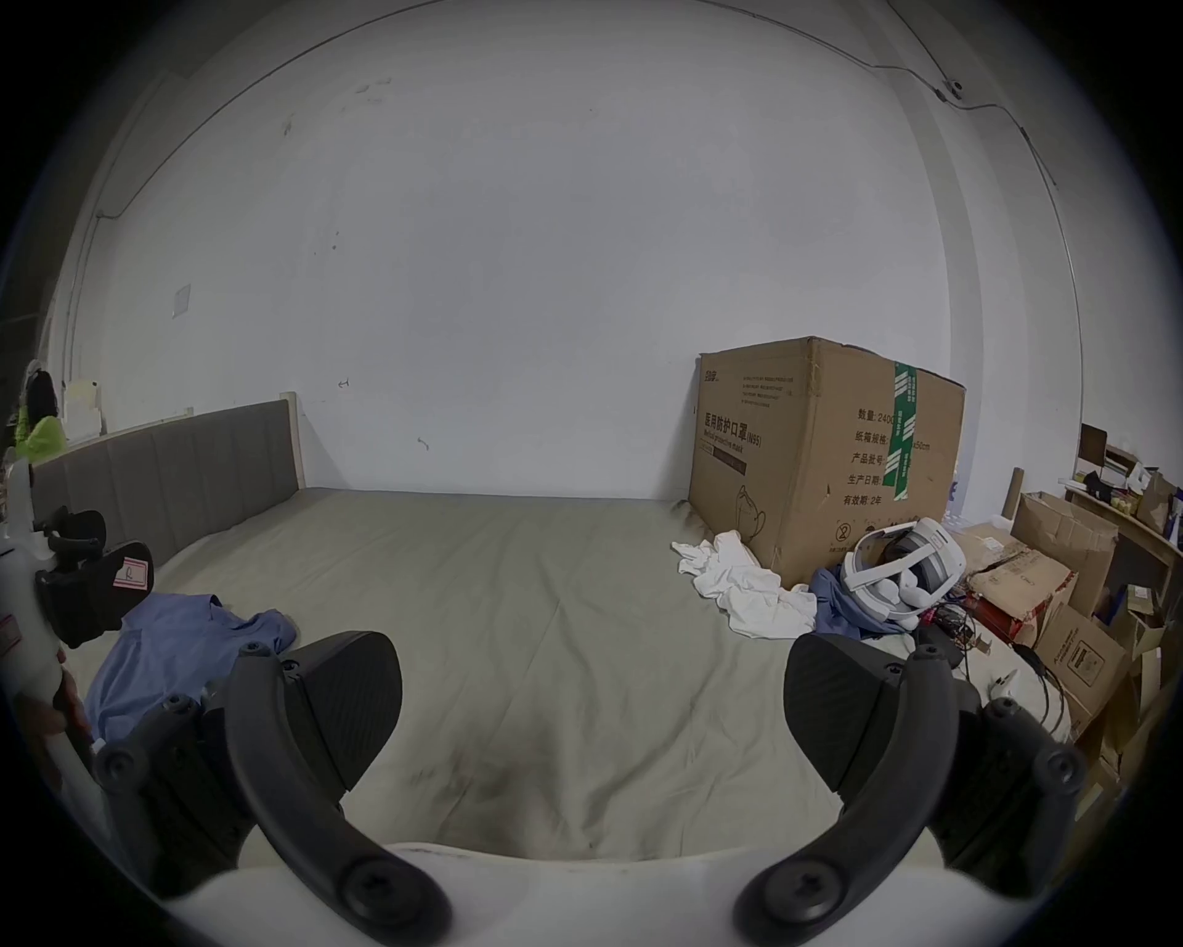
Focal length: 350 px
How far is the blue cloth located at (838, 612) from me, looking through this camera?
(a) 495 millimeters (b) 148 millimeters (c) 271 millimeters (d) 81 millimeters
(a) 495 millimeters
